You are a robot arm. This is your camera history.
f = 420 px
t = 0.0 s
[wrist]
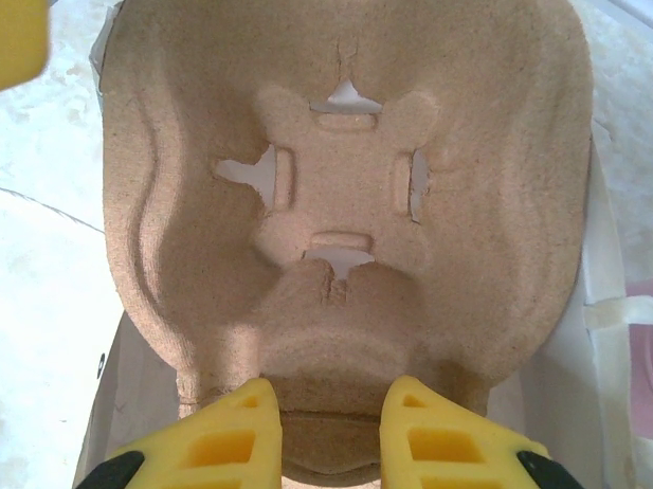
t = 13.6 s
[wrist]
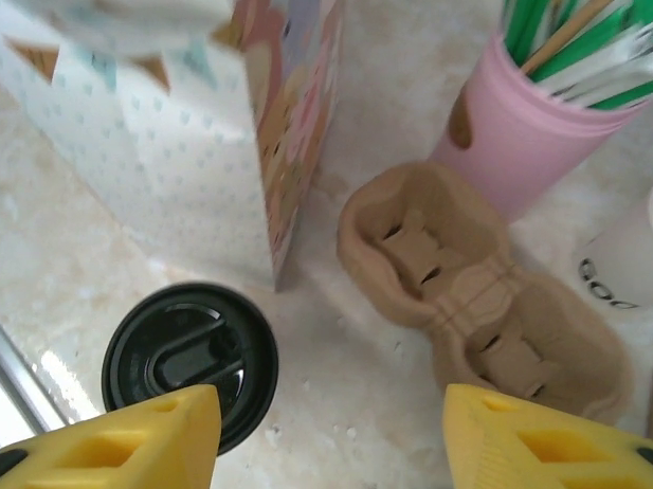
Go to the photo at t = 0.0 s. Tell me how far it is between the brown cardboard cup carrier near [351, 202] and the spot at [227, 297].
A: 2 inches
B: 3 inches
A

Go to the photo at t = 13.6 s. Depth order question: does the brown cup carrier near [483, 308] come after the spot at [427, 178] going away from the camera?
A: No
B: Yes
A

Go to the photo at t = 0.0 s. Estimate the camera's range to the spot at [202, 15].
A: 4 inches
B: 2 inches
A

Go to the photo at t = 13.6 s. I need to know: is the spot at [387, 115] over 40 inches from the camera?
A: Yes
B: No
B

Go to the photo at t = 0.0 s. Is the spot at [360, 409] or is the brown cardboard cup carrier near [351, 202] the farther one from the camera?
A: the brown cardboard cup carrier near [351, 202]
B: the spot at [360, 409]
A

